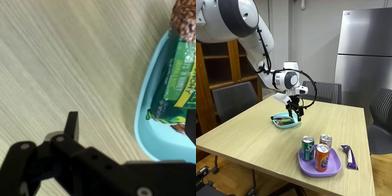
**From where this photo was taken, how far away is pixel 162,10?**
19.4 cm

**Okay, pixel 101,71 versus pixel 165,73: which one's closer to the camera?**
Pixel 165,73

**Pixel 116,152 or pixel 138,51, which one's closer?**
Pixel 138,51

**Estimate depth: pixel 159,148.**
24.0 cm

**So is pixel 131,73 further from the camera than 30 cm, would you say?**
No

